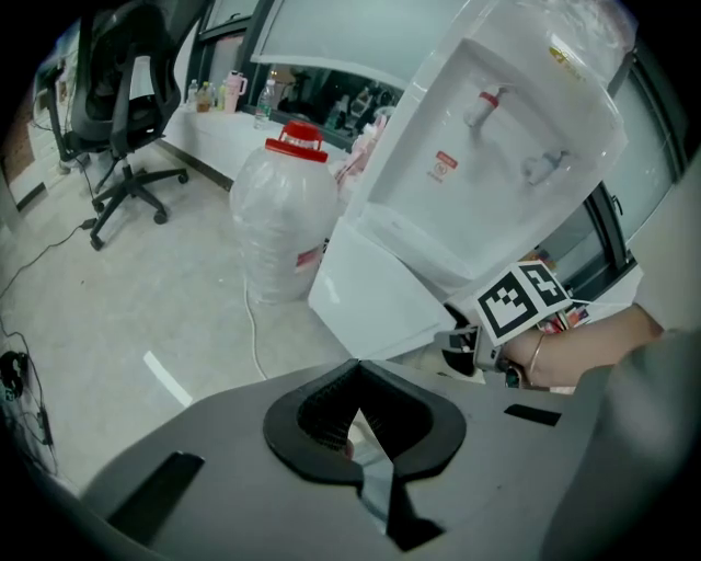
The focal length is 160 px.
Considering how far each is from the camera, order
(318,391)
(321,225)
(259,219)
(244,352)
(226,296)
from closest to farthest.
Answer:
(318,391), (259,219), (321,225), (244,352), (226,296)

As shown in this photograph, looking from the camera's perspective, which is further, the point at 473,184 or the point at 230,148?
the point at 230,148

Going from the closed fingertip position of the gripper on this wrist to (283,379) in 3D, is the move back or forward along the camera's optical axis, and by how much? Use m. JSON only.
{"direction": "back", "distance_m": 0.036}

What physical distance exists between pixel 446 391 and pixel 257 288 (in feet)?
1.811

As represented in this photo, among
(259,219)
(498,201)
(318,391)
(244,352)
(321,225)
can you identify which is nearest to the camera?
(318,391)

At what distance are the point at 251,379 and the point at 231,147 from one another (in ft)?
3.337

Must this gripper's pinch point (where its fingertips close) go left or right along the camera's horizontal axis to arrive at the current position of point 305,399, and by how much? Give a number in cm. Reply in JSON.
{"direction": "left", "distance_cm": 2.7}

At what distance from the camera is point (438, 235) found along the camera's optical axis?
27.0 cm

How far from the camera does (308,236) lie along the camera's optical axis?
376mm

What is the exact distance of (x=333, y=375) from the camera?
0.266 ft

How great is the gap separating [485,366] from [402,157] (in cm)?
29.9

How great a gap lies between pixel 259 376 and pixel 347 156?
3.042 feet

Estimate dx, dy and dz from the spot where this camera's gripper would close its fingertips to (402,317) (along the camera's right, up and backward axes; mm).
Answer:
(90, -23, -208)

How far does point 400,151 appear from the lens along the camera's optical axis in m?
0.202

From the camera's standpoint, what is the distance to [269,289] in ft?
1.596

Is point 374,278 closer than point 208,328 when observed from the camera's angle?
Yes

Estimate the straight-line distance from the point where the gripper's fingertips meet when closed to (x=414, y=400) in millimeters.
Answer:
55

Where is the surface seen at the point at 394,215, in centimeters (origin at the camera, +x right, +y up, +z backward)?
(7.2, 11.1, -27.4)

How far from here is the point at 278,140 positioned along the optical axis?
0.202m

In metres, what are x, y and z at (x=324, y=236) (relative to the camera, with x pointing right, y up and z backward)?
(-0.078, 0.117, -0.438)

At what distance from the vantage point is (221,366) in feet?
1.217

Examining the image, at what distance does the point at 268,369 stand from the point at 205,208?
0.828m

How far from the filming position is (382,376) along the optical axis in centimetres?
8.1

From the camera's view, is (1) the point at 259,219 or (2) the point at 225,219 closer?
(1) the point at 259,219

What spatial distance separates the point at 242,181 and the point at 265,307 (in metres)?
0.405

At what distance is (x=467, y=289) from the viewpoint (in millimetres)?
285

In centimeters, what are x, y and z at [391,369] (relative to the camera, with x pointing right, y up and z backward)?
(2.3, -5.5, -9.2)
